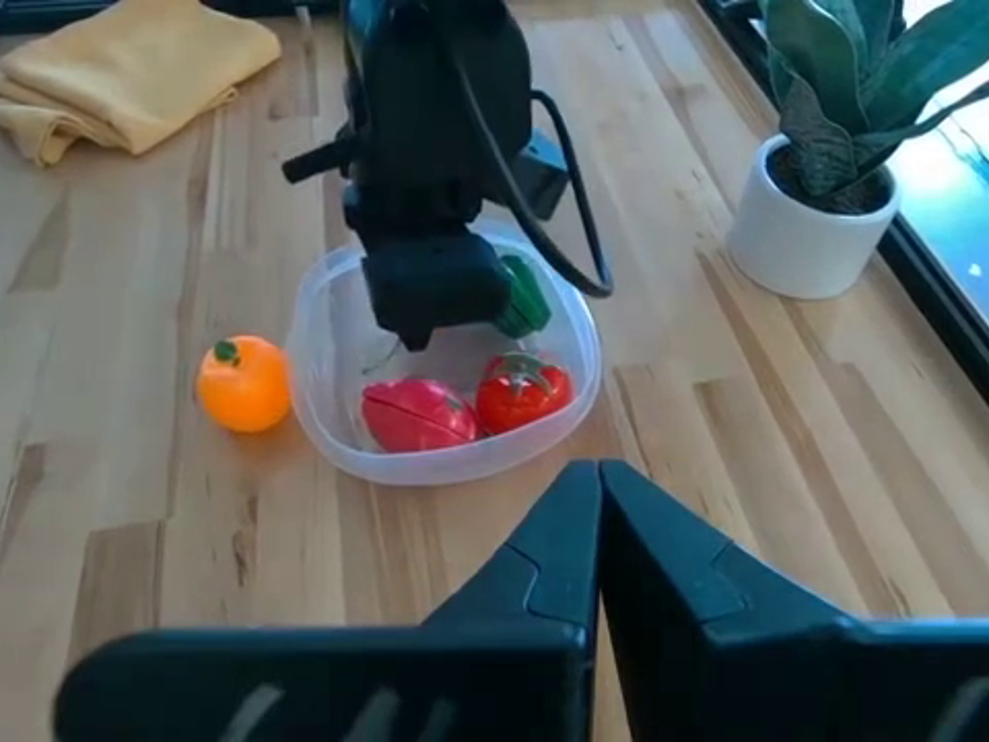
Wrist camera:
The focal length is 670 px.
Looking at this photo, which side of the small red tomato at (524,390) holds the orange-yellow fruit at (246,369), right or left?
left
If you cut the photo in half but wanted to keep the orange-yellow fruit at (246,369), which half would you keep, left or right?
left
